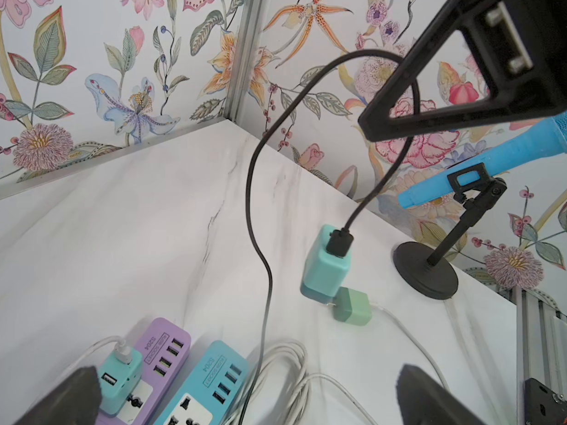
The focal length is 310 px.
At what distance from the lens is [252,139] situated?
29.30 inches

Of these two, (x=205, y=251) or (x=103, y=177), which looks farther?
(x=103, y=177)

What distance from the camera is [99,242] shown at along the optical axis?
15.81 inches

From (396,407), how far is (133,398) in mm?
300

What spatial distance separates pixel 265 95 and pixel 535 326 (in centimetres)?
69.2

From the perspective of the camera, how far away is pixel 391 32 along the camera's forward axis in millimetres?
597

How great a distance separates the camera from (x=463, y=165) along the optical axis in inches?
18.83

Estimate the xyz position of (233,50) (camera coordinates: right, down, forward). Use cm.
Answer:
(-12.6, -36.7, 73.4)

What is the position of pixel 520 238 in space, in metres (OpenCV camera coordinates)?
(0.430, 0.045, 0.621)

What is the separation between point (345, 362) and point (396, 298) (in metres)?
0.160

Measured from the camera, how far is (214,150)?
65.6cm

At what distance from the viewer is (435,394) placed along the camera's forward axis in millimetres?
84

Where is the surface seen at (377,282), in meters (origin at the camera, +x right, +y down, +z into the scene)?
(0.152, 0.108, 0.532)

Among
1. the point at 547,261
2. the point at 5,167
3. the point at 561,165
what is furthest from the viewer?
the point at 547,261

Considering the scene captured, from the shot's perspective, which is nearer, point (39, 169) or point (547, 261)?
point (39, 169)

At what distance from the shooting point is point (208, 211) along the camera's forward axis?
516 millimetres

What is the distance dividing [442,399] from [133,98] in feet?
2.060

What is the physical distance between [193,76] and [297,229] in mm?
396

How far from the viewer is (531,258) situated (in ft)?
2.048

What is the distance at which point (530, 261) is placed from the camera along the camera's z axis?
24.64 inches

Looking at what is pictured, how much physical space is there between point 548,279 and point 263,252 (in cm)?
53.4

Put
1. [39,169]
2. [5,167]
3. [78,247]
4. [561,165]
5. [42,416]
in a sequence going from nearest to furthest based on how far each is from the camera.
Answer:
1. [42,416]
2. [78,247]
3. [5,167]
4. [39,169]
5. [561,165]

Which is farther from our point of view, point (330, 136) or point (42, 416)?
point (330, 136)
